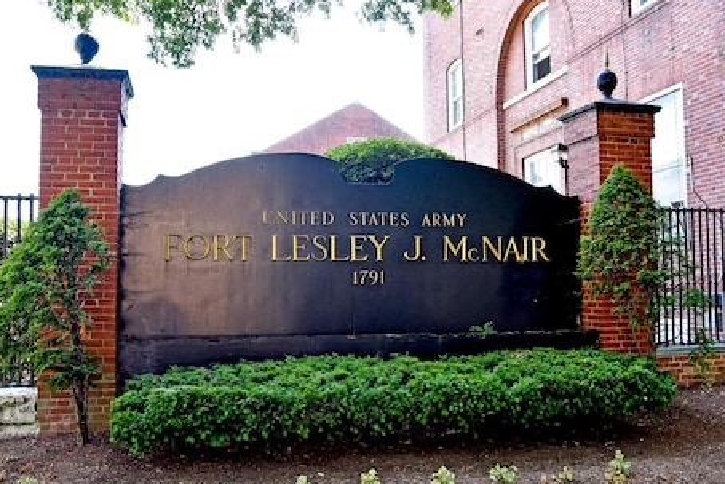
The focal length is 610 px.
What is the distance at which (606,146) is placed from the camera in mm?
6618

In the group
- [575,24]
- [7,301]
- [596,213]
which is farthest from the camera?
[575,24]

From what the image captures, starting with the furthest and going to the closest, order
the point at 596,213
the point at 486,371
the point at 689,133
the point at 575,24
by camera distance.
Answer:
the point at 575,24 > the point at 689,133 > the point at 596,213 > the point at 486,371

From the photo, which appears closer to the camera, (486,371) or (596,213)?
(486,371)

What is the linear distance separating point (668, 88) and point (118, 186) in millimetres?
9466

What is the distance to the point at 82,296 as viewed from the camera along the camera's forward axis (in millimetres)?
5196

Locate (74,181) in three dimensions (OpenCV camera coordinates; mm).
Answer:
(-2515, -526, 5300)

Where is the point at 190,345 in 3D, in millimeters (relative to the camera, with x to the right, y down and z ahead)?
(-1545, 936, 5427)

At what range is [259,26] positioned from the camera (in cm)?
987

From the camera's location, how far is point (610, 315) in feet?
21.4

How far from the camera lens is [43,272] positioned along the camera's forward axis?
4.59 m

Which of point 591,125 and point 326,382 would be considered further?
point 591,125

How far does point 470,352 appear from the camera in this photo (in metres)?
6.06

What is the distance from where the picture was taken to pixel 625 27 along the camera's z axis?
1201cm

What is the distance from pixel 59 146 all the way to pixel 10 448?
8.35ft

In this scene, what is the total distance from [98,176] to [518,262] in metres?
4.20

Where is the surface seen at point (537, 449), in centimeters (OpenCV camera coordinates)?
(140, 167, 489)

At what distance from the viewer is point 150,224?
5.56 metres

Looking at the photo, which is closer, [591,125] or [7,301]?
[7,301]

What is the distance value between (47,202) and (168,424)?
2.37 m

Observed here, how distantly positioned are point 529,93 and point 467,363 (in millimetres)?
11499

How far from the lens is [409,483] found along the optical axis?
4.11 metres

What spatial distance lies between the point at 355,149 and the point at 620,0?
6825mm
